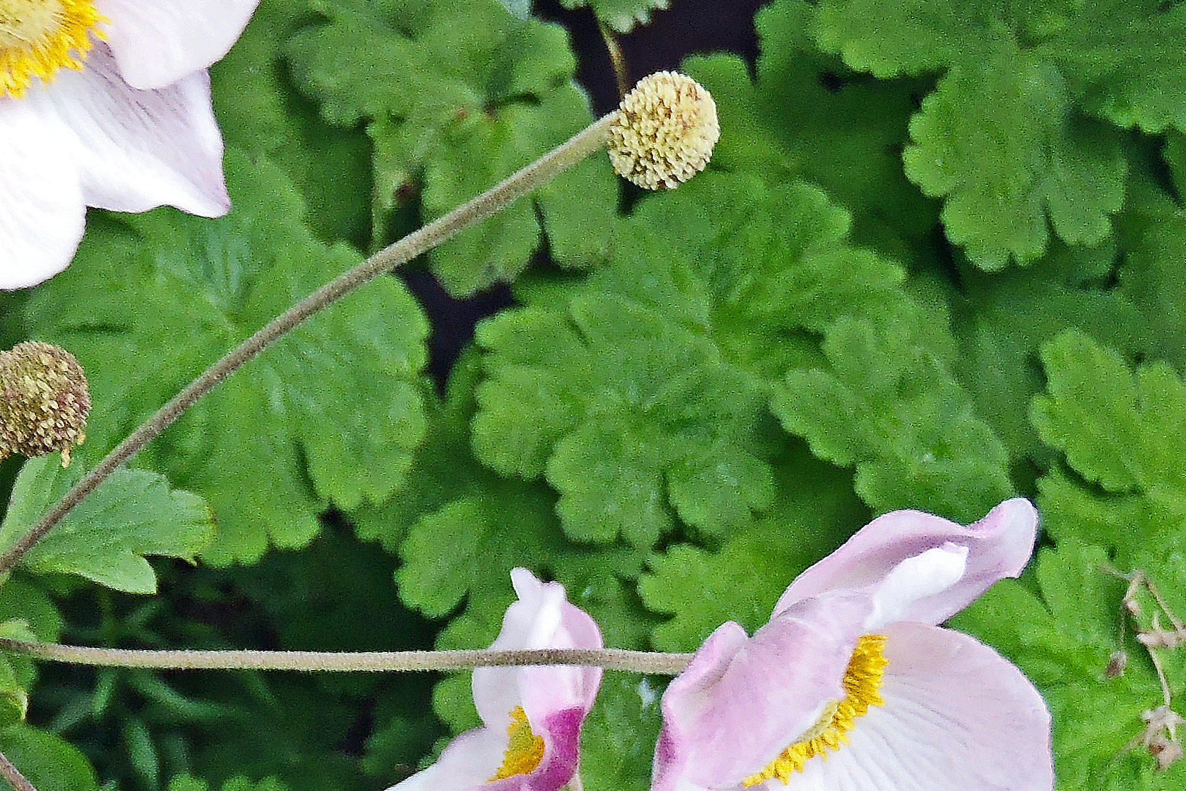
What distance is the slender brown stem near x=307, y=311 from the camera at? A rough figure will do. 12 in
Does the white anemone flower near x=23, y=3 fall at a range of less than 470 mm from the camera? yes
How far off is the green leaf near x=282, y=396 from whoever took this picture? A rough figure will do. 16 in
